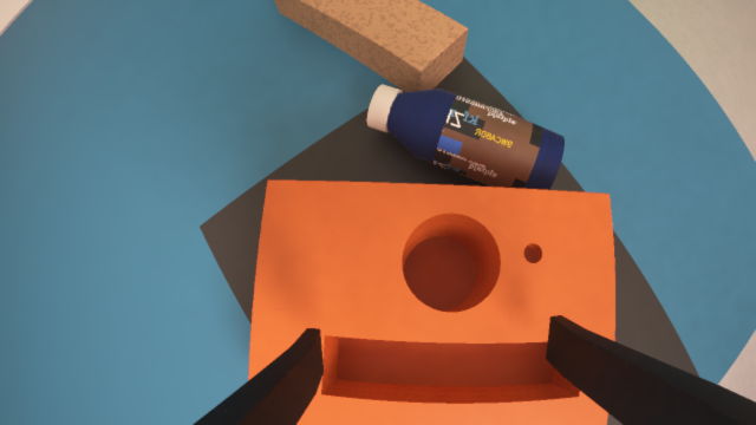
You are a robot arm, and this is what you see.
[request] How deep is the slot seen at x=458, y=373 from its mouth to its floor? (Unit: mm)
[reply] 37
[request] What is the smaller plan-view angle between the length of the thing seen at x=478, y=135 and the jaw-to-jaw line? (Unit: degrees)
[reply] 24
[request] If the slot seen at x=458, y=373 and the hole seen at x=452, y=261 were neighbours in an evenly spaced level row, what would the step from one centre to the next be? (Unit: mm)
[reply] 51
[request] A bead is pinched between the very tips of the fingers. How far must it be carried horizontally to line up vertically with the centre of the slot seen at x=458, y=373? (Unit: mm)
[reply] 18
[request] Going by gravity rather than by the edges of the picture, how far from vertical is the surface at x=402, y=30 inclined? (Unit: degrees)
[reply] 90
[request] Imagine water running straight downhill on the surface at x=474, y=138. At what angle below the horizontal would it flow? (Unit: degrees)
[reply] 27
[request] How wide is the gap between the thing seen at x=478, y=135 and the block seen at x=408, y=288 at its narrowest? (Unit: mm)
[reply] 6
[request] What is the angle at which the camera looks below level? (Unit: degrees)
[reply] 75
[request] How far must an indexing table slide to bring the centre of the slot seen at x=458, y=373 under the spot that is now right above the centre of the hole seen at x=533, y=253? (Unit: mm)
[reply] 65
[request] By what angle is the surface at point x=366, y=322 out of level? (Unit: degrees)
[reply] 0
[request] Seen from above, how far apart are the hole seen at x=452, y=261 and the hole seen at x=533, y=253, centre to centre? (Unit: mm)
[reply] 39
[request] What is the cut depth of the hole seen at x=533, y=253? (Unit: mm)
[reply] 10
